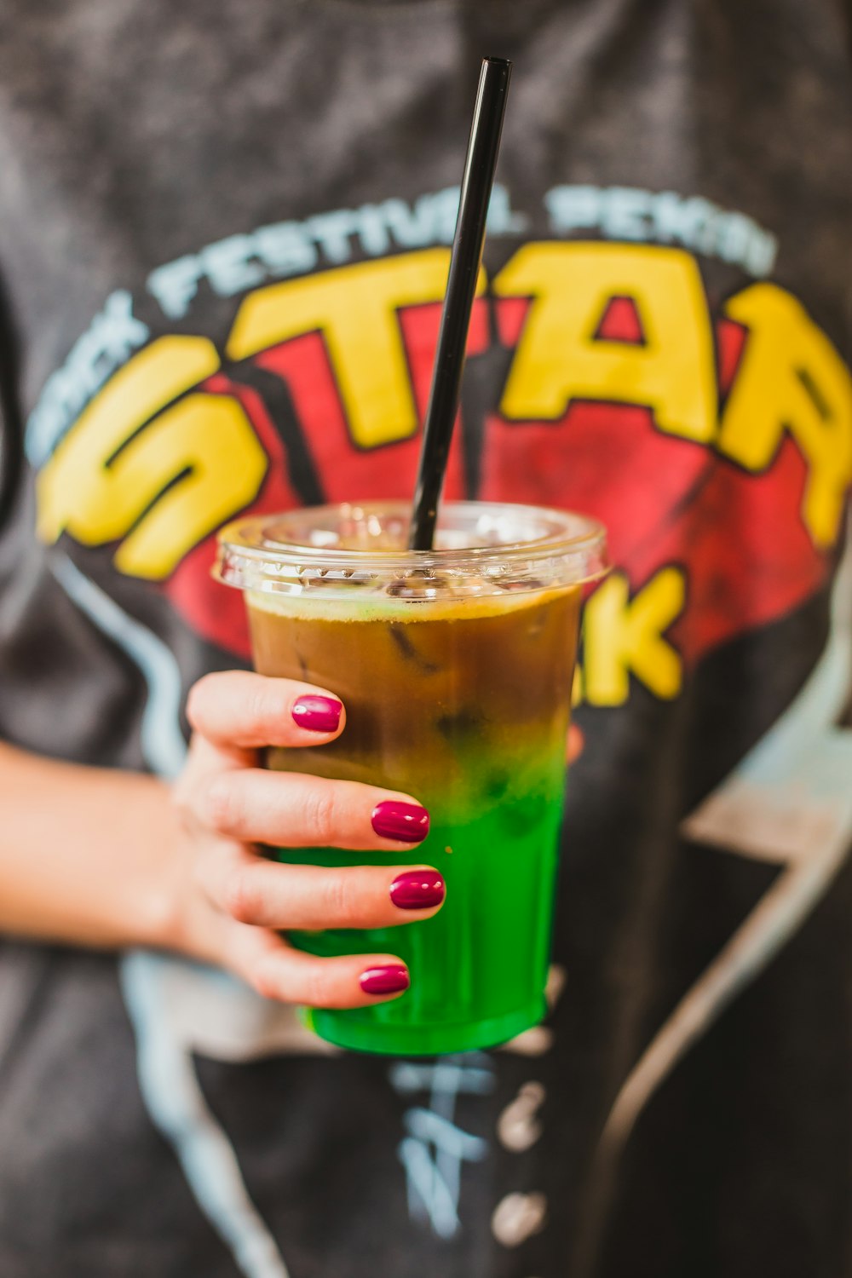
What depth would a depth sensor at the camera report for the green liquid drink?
332 millimetres
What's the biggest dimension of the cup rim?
98 millimetres
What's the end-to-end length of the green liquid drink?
140 millimetres
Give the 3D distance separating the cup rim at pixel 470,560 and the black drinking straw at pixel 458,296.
62 millimetres
